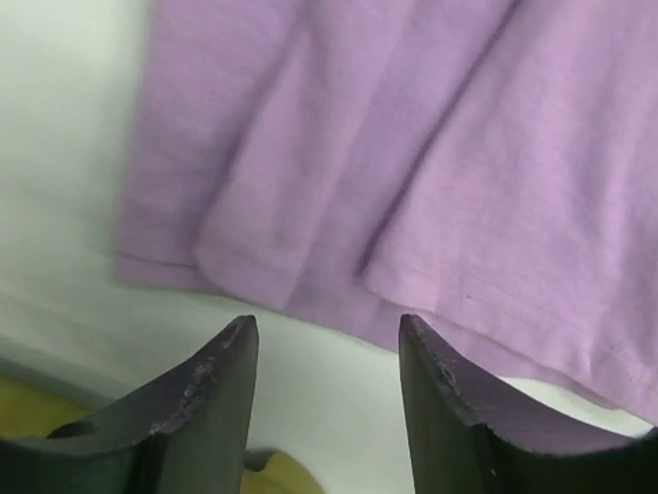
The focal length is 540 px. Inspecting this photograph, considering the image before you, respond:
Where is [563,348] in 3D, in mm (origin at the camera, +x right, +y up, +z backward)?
(90, -39, -205)

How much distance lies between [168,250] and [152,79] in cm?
5.8

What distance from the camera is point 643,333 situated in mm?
201

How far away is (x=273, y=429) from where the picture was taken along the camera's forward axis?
231mm

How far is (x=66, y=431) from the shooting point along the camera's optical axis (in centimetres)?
7.4

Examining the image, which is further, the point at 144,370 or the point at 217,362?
the point at 144,370

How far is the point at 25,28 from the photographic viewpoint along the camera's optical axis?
0.168m

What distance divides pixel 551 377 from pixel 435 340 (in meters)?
0.117

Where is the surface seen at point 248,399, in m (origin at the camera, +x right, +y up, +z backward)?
(-0.020, -0.039, -0.135)

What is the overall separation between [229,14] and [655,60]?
13.0 centimetres

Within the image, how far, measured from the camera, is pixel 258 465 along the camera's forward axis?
0.784 ft

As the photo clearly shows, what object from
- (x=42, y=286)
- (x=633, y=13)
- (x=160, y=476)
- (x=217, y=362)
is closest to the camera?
(x=160, y=476)

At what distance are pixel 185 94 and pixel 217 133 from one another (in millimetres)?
15

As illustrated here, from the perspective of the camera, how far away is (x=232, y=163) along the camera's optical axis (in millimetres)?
181

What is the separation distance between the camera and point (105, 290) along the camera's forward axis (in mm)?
205

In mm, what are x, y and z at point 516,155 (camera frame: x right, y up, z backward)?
(61, 30, -175)

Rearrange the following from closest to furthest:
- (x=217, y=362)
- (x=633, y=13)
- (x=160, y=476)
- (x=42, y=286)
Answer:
(x=160, y=476)
(x=217, y=362)
(x=633, y=13)
(x=42, y=286)

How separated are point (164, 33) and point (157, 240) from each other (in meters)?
0.068

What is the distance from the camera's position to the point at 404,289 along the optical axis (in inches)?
7.54

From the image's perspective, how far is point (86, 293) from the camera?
206 mm

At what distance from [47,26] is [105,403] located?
5.78 inches

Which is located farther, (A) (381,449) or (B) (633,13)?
(A) (381,449)

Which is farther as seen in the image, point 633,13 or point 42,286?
point 42,286
